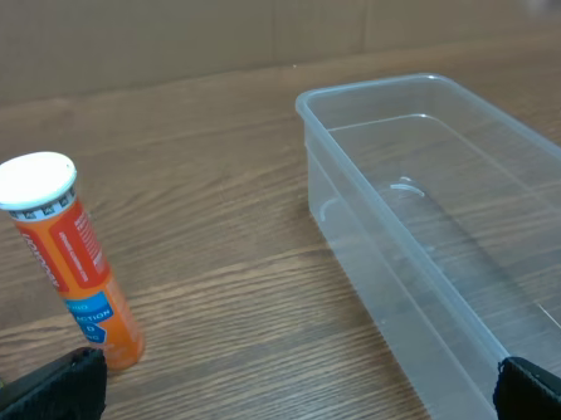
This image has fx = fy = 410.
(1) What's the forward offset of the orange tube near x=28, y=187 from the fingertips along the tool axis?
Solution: 8 cm along the approach axis.
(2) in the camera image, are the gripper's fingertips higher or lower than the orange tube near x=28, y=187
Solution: The gripper's fingertips are lower in the camera image.
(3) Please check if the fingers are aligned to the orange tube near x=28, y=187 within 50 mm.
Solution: no
